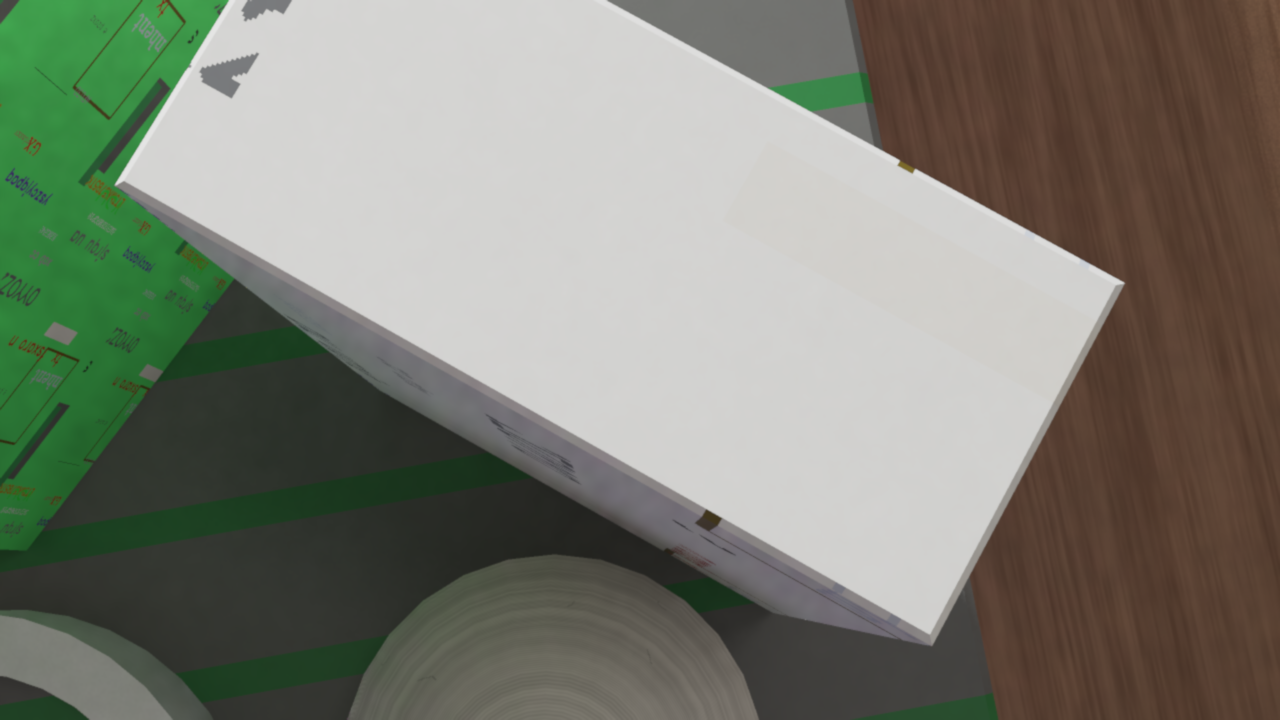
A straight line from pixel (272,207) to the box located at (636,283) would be thirty-five millimetres long.
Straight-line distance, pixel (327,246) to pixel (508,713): one hundred fourteen millimetres.
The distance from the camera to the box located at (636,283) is one hundred fifty-six millimetres.
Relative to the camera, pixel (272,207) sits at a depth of one hundred fifty-seven millimetres.
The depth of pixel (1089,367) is one thousand one hundred thirty-seven millimetres.
